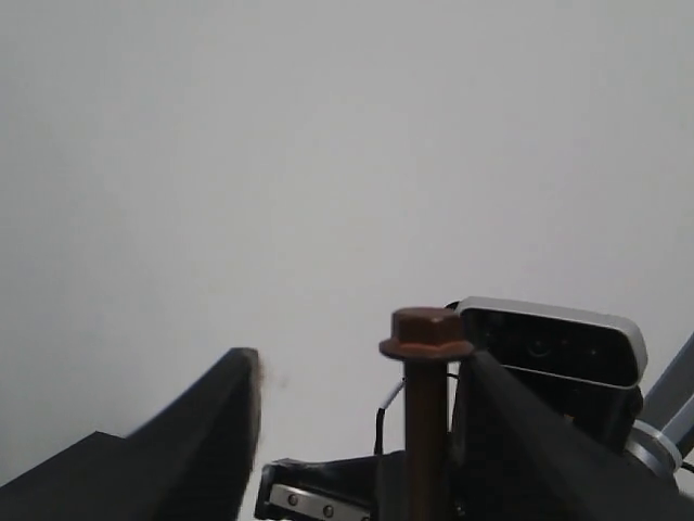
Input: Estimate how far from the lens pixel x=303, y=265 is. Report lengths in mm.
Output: 707 millimetres
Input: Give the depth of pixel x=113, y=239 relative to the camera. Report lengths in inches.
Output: 29.2 inches
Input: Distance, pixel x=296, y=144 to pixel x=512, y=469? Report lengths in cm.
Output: 61.8 centimetres
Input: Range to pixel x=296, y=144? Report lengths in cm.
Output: 67.7 centimetres
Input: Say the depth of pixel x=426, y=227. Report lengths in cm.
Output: 67.0 centimetres
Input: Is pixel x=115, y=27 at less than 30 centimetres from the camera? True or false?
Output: False
